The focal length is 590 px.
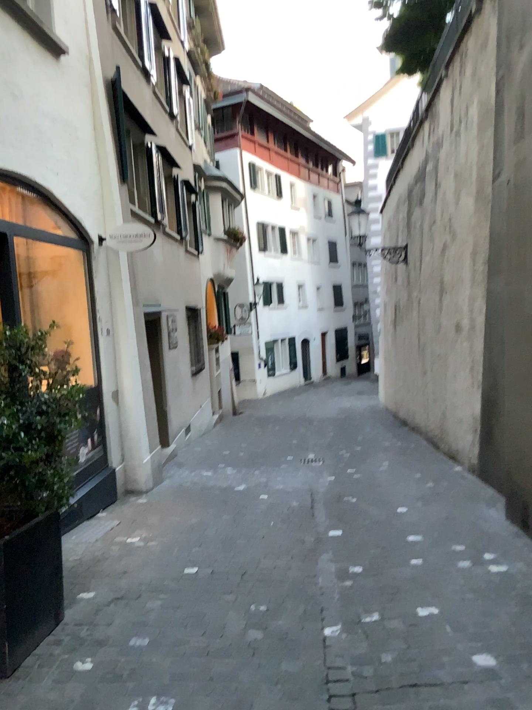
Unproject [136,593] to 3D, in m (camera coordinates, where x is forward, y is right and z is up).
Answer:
(3.46, -0.76, -1.45)

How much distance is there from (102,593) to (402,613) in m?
1.72

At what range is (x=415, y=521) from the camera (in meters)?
4.70

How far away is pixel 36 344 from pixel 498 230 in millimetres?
3630

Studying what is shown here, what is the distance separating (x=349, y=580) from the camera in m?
3.59

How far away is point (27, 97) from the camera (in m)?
4.55

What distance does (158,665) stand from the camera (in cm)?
266

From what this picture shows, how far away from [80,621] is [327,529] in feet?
6.93

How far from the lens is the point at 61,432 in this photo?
9.71ft

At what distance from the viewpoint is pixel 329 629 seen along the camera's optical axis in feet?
9.63

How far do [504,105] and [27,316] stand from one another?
397cm

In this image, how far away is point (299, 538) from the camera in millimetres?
4457

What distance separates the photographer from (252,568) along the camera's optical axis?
3.84 metres

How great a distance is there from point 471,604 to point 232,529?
2.09 meters

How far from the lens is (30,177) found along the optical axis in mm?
4504

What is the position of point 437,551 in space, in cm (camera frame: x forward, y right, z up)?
(398, 117, -139)

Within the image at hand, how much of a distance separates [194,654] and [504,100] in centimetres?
435

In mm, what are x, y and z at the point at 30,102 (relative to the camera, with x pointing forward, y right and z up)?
(4582, -1827, 1905)
